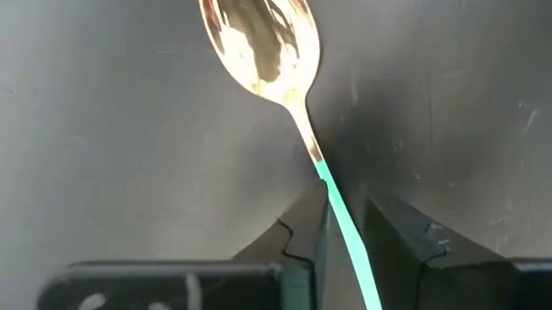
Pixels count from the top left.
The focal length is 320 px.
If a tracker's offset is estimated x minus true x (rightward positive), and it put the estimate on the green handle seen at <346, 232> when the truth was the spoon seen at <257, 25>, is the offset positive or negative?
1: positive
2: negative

1

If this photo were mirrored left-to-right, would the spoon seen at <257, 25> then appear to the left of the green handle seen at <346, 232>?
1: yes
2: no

2

